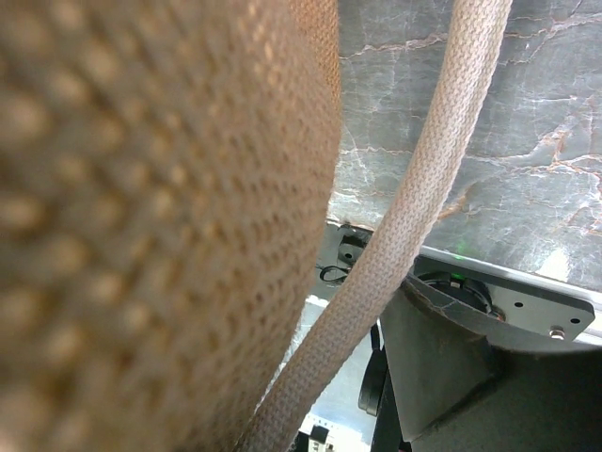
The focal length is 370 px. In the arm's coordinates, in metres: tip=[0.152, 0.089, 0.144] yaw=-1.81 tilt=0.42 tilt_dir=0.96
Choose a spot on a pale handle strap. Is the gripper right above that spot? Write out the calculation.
Pale handle strap: pixel (477, 25)
Going straight down, the gripper lands at: (376, 123)
Gap right in the image: about 0.042 m
Gap up in the image: about 0.089 m
Image right, in the arm's axes = (cos(yaw), sin(yaw)) = (cos(-1.81), sin(-1.81)) = (-0.237, -0.972)
Image up, in the arm's axes = (-sin(yaw), cos(yaw)) = (0.972, -0.237)
Move = gap right * image right + gap up * image up = 0.042 * (-0.237, -0.972) + 0.089 * (0.972, -0.237) = (0.077, -0.062) m
Target = tip + move = (0.152, 0.089) + (0.077, -0.062) = (0.229, 0.027) m
Distance to move = sqrt(0.077^2 + (-0.062)^2) = 0.099 m
Lined up (within 0.02 m)? 0.099 >= 0.02, so no
